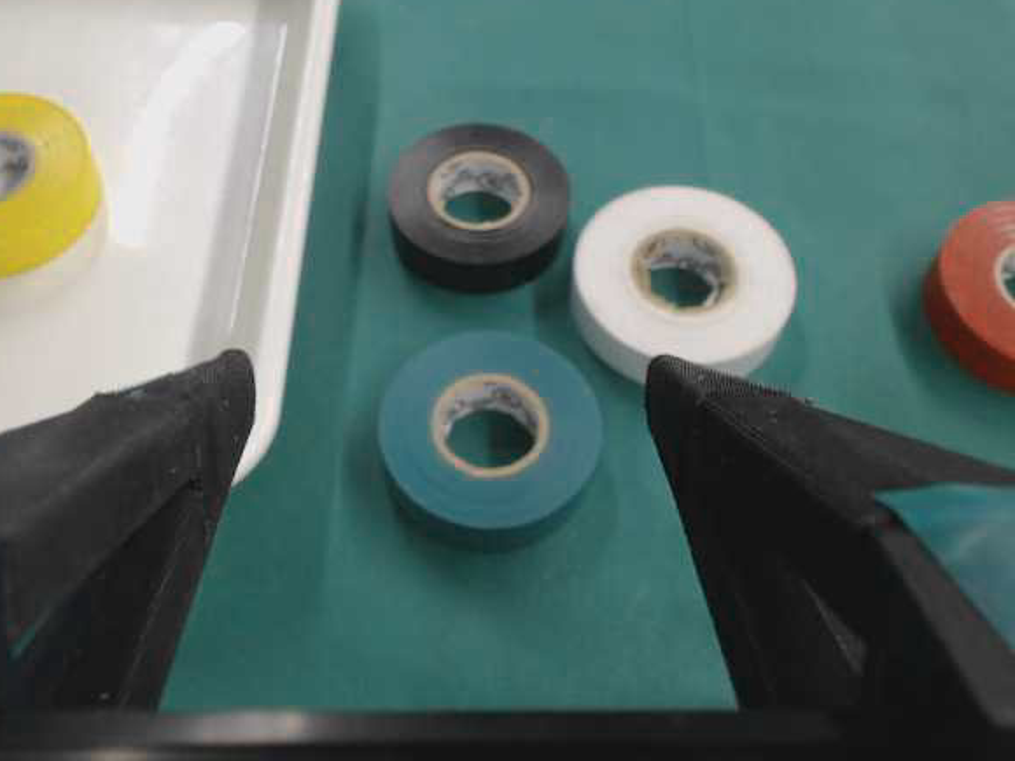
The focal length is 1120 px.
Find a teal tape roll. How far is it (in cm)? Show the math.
Location: (476, 371)
Edges: (388, 389), (584, 487)
Apparent size = sqrt((584 - 388)^2 + (487 - 389)^2) = 219 px
Physical size: about 7.0 cm
Distance from the camera = focal length * physical size / apparent size = 1120 * 7.0 / 219 = 35.8 cm
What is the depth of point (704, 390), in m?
0.138
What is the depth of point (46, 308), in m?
0.396
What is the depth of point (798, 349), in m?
0.389
